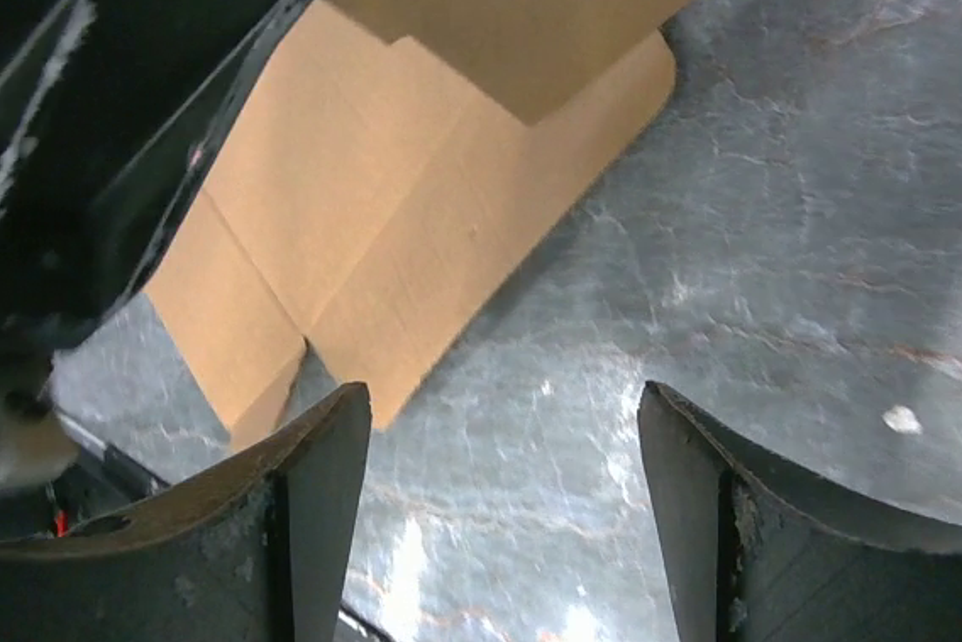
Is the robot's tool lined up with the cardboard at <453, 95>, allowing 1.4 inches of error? Yes
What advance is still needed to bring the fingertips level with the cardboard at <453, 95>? 11.3 centimeters or so.
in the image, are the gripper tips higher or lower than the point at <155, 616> The gripper tips are higher in the image.
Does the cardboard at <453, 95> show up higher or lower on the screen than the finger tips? The cardboard at <453, 95> is higher in the frame.
